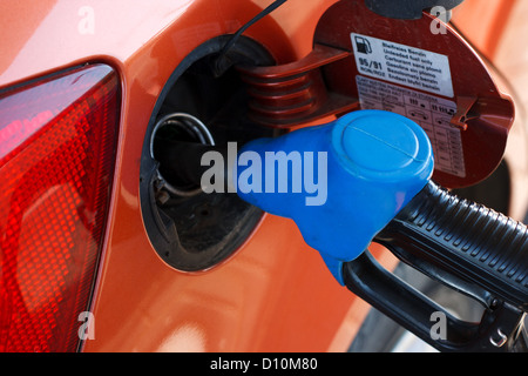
the fuel tank opening @ [175, 141] length ... 17cm
the blue plastic nozzle grip @ [338, 179]_width ... 10cm
the blue plastic nozzle grip @ [338, 179] camera depth ... 59cm
